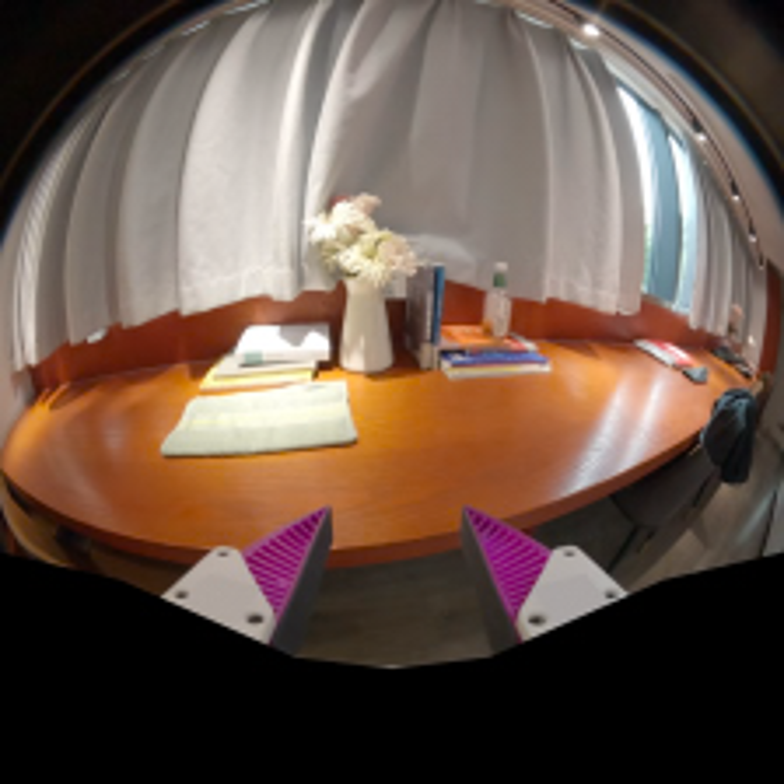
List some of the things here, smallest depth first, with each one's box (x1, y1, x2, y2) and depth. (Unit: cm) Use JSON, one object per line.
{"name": "folded light green towel", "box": [161, 382, 357, 455], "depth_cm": 53.3}
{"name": "white flower", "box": [304, 192, 420, 287], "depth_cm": 54.6}
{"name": "stacked book", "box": [200, 322, 329, 392], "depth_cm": 65.6}
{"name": "white vase", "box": [340, 280, 392, 374], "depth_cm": 66.5}
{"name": "upright book", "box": [234, 322, 329, 364], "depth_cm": 69.4}
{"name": "clear spray bottle", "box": [483, 262, 511, 336], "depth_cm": 71.0}
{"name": "stacked book", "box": [441, 326, 550, 378], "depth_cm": 74.6}

